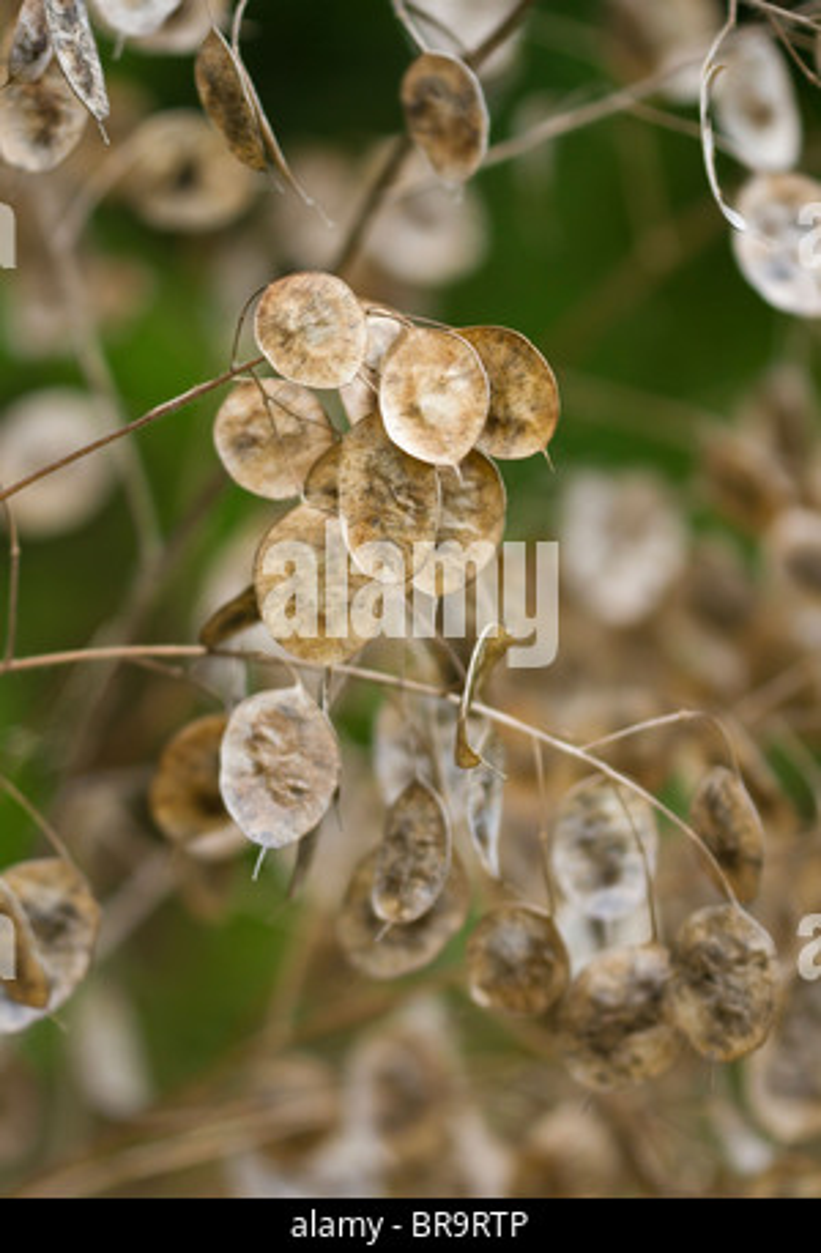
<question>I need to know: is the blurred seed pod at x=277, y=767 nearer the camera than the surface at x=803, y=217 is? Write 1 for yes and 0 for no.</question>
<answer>1</answer>
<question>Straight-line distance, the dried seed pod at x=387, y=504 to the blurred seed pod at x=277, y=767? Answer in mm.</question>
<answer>73 mm</answer>
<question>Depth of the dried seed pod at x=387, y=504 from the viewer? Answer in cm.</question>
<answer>53.7 cm</answer>
